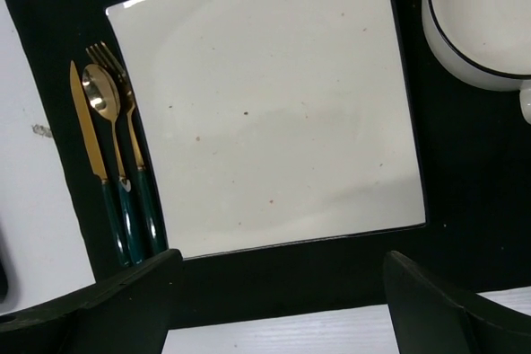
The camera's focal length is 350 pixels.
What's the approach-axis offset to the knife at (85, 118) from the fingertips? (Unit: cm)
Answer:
~19.6 centimeters
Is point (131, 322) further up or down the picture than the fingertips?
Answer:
Down
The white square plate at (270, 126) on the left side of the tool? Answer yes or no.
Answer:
Yes
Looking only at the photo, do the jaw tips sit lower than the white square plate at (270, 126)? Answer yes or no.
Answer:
Yes
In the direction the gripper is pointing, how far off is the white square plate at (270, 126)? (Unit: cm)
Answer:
~14.1 centimeters
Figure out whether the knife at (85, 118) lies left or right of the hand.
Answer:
Left
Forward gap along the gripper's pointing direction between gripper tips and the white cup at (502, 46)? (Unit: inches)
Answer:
~5.3 inches
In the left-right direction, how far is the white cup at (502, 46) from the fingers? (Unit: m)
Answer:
0.132 meters to the right
